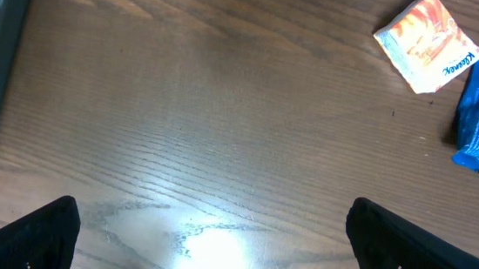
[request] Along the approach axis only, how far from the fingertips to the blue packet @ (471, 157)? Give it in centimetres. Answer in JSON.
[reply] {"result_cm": 15.8}
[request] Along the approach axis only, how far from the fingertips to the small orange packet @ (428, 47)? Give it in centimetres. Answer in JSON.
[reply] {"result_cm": 18.0}
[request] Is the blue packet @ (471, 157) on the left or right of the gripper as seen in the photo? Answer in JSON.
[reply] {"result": "right"}
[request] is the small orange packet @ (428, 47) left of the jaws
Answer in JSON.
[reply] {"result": false}
